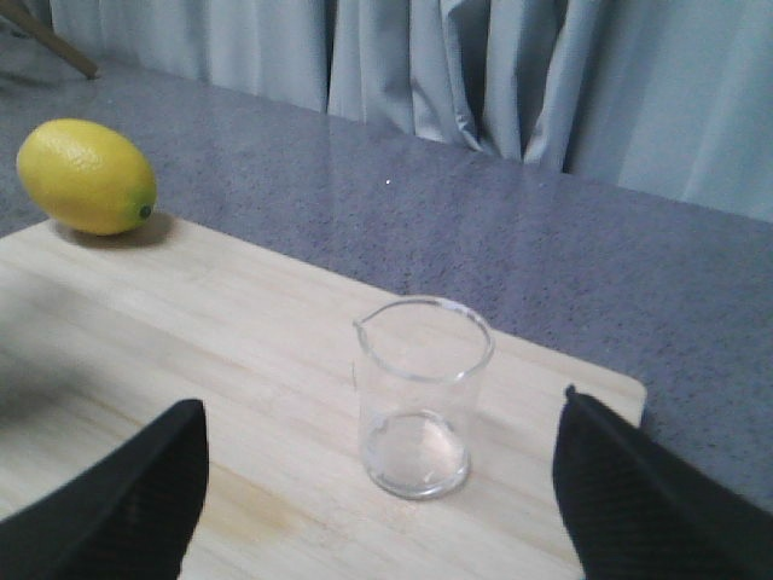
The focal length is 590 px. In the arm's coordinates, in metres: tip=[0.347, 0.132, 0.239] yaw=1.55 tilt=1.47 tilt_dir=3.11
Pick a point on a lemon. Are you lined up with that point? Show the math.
Lemon: at (87, 175)
Where the gripper would land if lowered vertically: below the picture
Gap right in the picture ~ -0.168 m
Gap up in the picture ~ 0.241 m
Picture right, in the arm's axes = (cos(yaw), sin(yaw)) = (cos(1.55), sin(1.55)) = (0.021, 1.000)
Picture up, in the arm's axes = (-sin(yaw), cos(yaw)) = (-1.000, 0.021)
Move = gap right * picture right + gap up * picture up = -0.168 * (0.021, 1.000) + 0.241 * (-1.000, 0.021) = (-0.245, -0.163) m
Target = tip + move = (0.347, 0.132) + (-0.245, -0.163) = (0.102, -0.031) m
Distance to move = sqrt((-0.245)**2 + (-0.163)**2) = 0.294 m
Lined up (within 0.02 m)? 0.294 >= 0.02, so no
